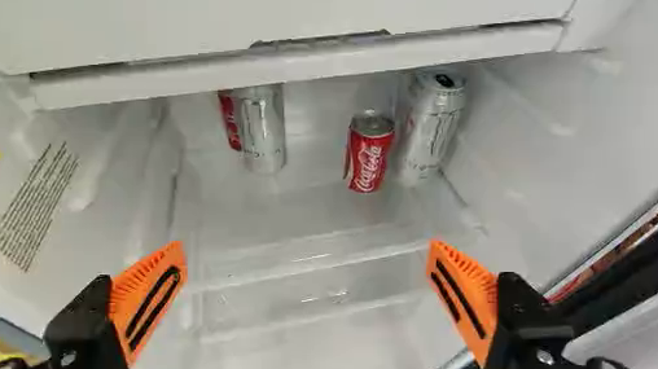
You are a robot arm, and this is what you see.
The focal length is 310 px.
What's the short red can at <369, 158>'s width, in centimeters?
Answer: approx. 4.9 cm
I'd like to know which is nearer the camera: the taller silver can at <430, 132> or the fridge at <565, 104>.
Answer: the fridge
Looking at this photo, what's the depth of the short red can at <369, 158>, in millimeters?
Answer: approx. 385 mm
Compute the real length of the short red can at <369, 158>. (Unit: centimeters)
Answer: approx. 10.8 cm
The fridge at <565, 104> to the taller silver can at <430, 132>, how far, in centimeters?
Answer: approx. 12.9 cm
